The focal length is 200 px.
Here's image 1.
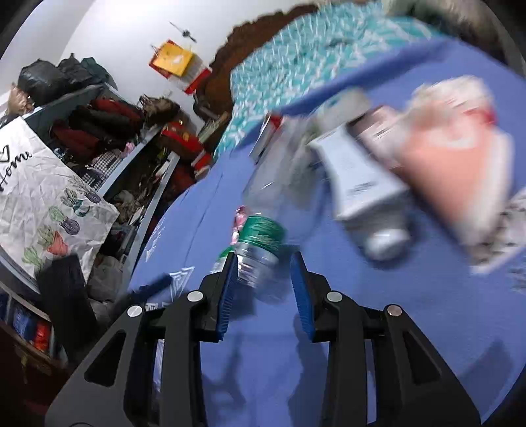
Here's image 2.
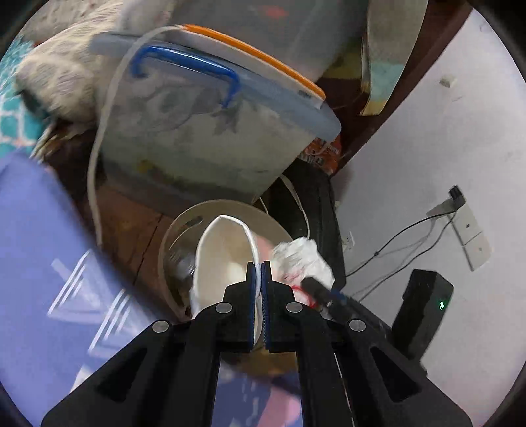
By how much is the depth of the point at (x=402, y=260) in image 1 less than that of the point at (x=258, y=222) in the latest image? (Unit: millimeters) 219
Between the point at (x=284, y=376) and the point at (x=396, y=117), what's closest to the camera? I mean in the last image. point at (x=284, y=376)
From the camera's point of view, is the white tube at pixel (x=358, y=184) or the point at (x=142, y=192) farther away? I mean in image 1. point at (x=142, y=192)
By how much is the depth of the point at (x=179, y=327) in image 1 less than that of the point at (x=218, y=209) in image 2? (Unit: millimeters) 256
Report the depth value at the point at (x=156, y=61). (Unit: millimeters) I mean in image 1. 1505
